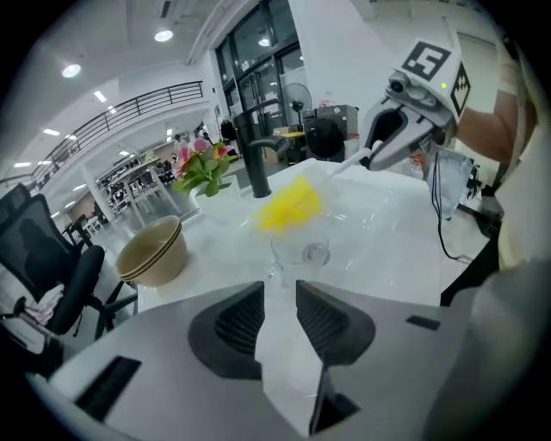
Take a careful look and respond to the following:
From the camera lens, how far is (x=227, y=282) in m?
0.143

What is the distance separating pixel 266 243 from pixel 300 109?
265.2 centimetres

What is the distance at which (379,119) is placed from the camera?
127 mm

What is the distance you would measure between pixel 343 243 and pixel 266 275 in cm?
11.1

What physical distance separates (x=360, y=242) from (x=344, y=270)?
47 millimetres

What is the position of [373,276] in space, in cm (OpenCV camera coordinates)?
(10.6, 6.3, 11.8)

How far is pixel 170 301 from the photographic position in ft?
0.394

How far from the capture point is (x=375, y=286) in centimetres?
10.7

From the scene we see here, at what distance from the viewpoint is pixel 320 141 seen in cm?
150.0

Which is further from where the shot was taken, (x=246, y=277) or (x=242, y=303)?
(x=246, y=277)

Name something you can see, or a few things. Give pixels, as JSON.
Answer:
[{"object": "cup", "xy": [300, 254]}]

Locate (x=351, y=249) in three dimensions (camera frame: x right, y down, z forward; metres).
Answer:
(0.098, 0.040, 0.157)

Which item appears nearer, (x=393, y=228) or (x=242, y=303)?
(x=242, y=303)

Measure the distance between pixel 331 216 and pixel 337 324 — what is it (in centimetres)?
17.7

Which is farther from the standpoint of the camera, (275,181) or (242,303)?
(275,181)

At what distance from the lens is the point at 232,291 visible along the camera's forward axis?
0.085 meters

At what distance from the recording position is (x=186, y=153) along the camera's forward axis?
0.530 ft

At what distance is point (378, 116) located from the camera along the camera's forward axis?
126 mm
